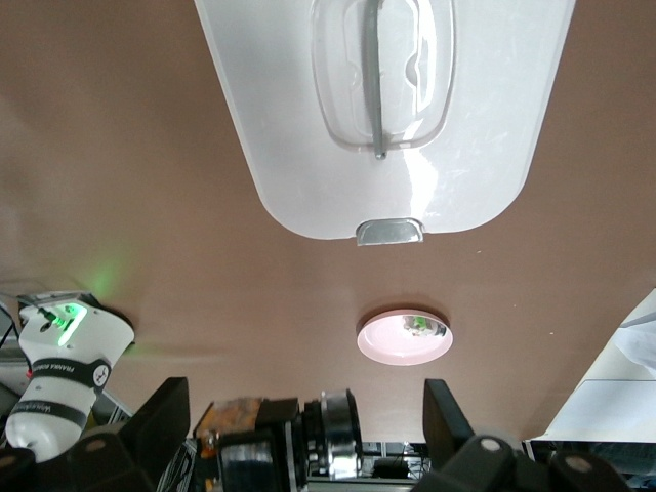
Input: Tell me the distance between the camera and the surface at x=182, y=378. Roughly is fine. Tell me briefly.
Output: 15 centimeters, roughly.
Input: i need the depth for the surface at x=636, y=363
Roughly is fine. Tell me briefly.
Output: Around 82 centimeters.
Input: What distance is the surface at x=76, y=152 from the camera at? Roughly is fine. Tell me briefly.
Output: Looks like 51 centimeters.
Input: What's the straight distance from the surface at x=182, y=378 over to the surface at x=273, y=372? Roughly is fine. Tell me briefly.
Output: Roughly 82 centimeters.
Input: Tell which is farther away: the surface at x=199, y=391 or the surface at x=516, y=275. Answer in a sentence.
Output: The surface at x=199, y=391 is farther.
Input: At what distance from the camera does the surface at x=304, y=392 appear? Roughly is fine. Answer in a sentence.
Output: The surface at x=304, y=392 sits about 99 centimeters away.
